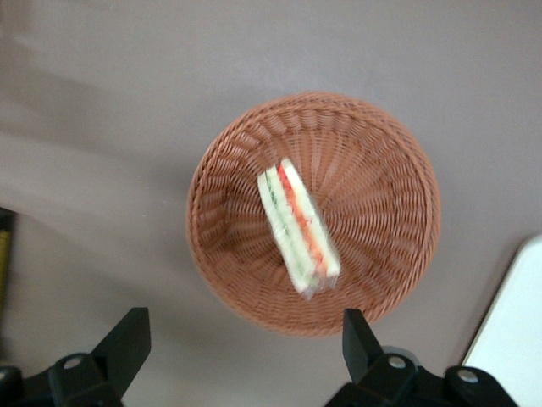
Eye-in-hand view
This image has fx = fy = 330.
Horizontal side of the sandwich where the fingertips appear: left
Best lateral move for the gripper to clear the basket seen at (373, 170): left.
